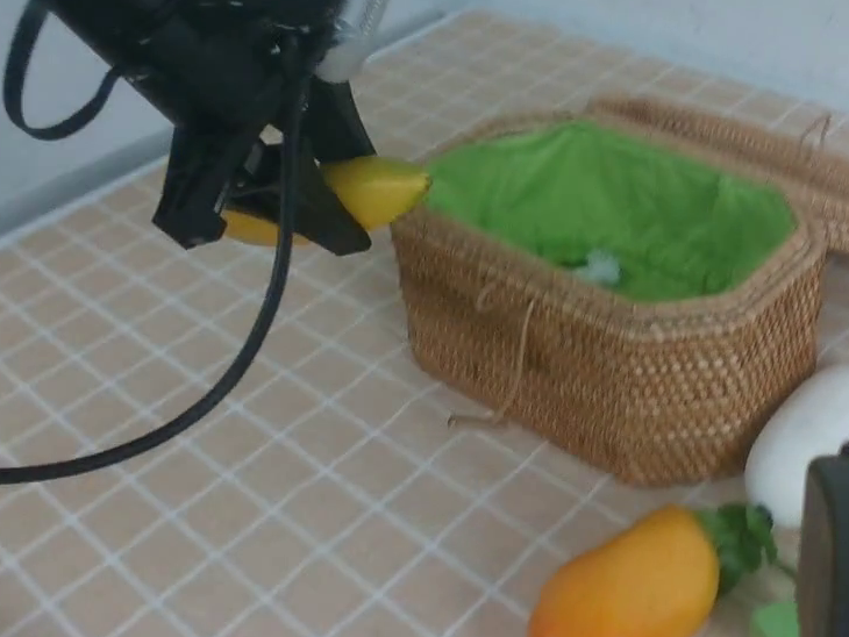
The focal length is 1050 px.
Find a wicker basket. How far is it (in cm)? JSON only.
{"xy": [648, 385], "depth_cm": 56.8}
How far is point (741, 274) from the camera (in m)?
0.673
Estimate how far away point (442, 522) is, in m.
0.621
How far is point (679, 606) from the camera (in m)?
0.512
